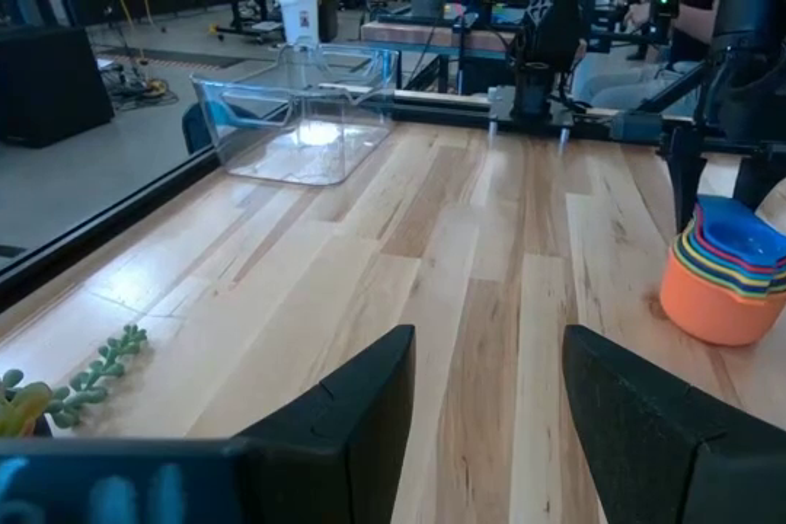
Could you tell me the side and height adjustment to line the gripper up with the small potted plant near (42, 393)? 17.6 cm to the left, 5.7 cm down
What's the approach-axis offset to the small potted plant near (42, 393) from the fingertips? 6.2 cm
